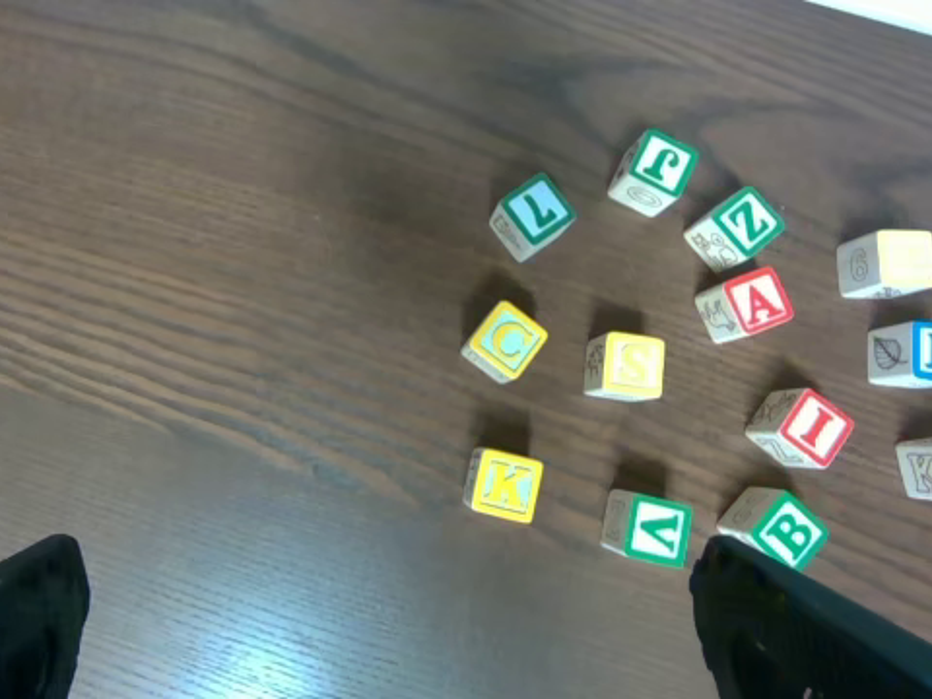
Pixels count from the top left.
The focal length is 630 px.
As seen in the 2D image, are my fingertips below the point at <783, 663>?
no
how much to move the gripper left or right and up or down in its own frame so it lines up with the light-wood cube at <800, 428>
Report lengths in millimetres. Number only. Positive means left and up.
[-207, -100]
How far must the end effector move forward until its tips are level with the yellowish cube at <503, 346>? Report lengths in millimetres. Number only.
212
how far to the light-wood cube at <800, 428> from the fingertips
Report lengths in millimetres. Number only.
300
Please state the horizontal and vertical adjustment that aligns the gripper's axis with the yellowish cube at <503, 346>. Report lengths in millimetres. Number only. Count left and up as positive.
[-59, -64]
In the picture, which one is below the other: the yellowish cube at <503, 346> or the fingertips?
the fingertips
